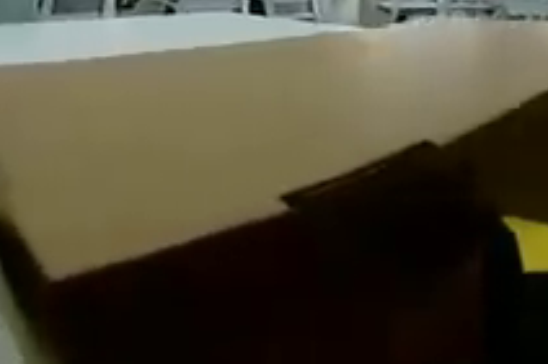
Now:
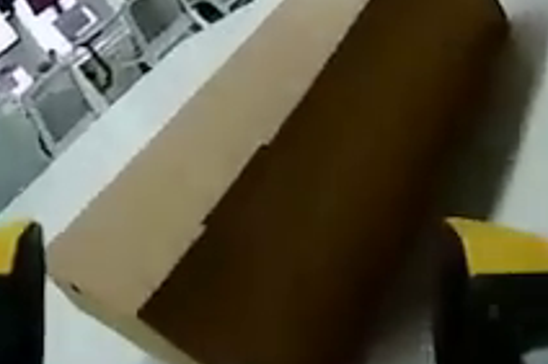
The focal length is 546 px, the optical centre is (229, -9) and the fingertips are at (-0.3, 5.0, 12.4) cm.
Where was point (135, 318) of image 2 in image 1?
[46, 277]
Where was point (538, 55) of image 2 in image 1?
out of view
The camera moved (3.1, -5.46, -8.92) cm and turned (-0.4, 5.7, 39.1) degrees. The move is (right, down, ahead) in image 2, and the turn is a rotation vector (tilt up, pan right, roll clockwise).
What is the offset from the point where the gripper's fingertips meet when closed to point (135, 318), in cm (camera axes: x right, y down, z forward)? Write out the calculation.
Match in image 1: (46, 277)
Lens distortion: too large to triangulate
Estimated depth ≈ 15.6 cm
Right of the camera ≈ -3.1 cm
Down from the camera ≈ 10.9 cm
From the fingertips = (right, down, depth) - fingertips = (-3.1, 10.9, 15.6) - (-0.3, 5.0, 12.4) = (-2.8, 5.9, 3.2) cm
Would closing now pinch that exact spot? no
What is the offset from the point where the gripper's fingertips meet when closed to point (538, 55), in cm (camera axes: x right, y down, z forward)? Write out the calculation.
Match in image 1: out of view, so can't triangulate
Estimated depth ≈ 28.5 cm
Right of the camera ≈ 18.3 cm
Down from the camera ≈ 3.8 cm
From the fingertips = (right, down, depth) - fingertips = (18.3, 3.8, 28.5) - (-0.3, 5.0, 12.4) = (18.6, -1.2, 16.1) cm
Would closing now pinch that exact spot? no
